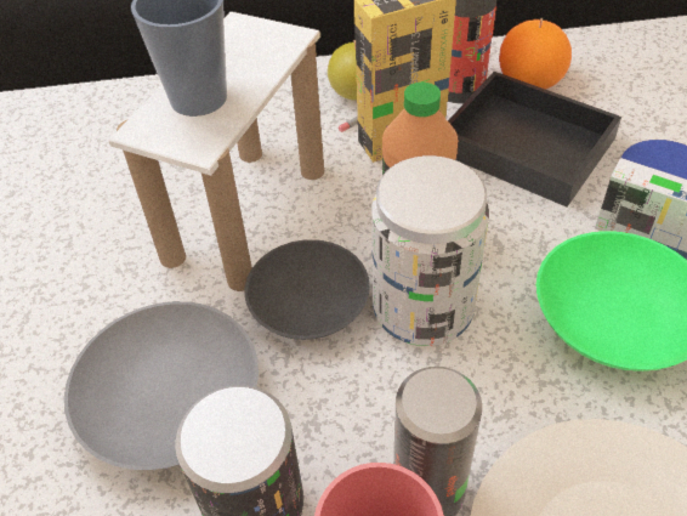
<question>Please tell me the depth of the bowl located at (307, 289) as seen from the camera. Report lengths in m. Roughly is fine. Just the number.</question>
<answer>0.69</answer>
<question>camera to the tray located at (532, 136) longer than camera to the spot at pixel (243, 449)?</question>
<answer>yep</answer>
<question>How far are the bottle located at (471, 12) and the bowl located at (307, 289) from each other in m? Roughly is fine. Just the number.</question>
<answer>0.34</answer>
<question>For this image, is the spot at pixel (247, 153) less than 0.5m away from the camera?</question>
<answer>nope</answer>
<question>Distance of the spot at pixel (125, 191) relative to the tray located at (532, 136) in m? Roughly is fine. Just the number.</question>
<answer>0.44</answer>
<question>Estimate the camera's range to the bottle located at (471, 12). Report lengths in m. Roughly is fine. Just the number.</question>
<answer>0.77</answer>
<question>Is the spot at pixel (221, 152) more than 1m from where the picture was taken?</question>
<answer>nope</answer>
